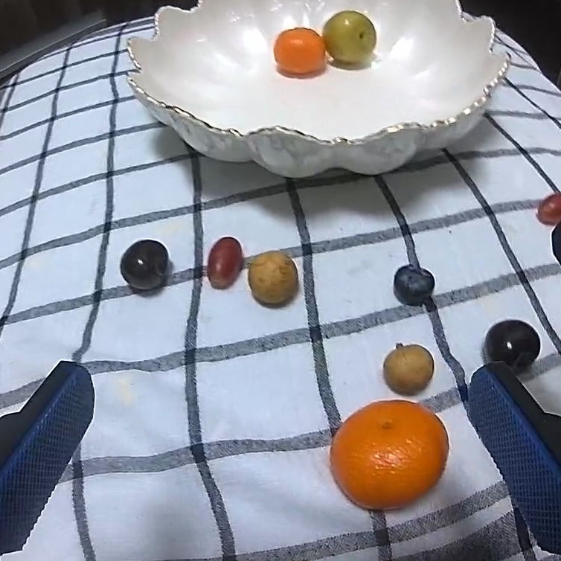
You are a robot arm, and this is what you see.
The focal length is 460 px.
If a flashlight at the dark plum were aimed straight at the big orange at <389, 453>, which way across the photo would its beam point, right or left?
Left.
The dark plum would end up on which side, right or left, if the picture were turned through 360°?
Right.
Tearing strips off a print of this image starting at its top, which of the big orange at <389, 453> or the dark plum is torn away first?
The dark plum.
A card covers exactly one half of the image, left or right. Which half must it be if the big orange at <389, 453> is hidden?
Right.
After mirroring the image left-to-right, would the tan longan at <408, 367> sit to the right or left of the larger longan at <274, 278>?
Left.
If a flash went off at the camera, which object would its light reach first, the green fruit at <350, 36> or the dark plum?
The dark plum.
